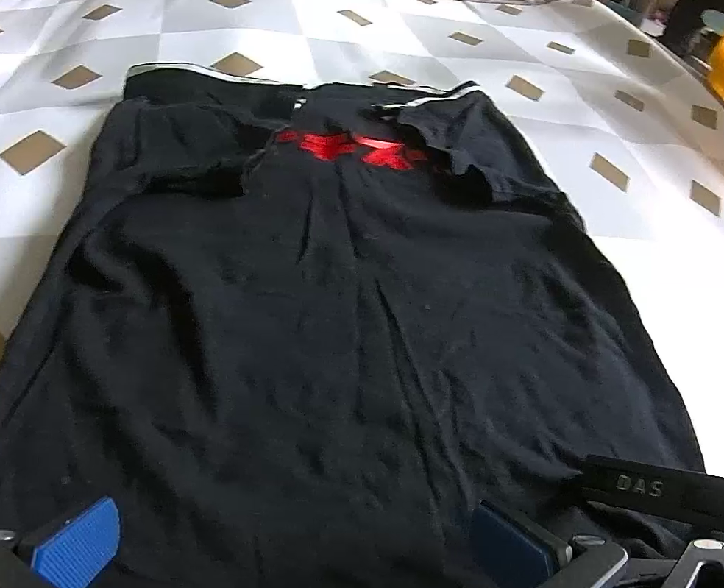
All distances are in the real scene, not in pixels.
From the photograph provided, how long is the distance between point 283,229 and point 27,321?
0.528ft

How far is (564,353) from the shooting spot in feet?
1.066

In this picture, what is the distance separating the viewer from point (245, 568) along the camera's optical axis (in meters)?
0.206

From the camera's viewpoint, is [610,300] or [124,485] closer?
[124,485]

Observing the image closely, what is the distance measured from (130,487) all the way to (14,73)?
519 millimetres

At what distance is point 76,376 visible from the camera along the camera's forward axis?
244mm

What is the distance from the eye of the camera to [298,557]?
0.701 ft

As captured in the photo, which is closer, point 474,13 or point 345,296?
point 345,296

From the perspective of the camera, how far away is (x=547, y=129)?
0.535 metres

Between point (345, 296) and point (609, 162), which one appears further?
point (609, 162)

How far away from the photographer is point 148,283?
0.289m

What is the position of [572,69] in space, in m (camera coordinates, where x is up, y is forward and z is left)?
(0.335, 0.721, -0.314)

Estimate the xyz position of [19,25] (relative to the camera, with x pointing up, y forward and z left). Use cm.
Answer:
(39.1, 58.1, 44.5)

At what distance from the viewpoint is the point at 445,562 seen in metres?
0.224

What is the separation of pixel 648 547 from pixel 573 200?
0.964 feet

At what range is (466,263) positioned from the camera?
13.95 inches

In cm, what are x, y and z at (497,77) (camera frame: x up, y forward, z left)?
(27.4, 64.2, -17.4)

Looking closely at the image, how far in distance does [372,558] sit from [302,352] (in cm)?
11.2

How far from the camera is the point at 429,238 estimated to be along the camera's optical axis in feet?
1.181

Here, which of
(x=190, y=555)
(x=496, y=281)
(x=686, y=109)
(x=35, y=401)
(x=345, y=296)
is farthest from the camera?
(x=686, y=109)

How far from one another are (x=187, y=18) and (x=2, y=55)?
231 millimetres

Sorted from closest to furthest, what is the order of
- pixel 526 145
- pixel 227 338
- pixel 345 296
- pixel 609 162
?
pixel 227 338 → pixel 345 296 → pixel 526 145 → pixel 609 162

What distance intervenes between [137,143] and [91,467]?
0.756ft
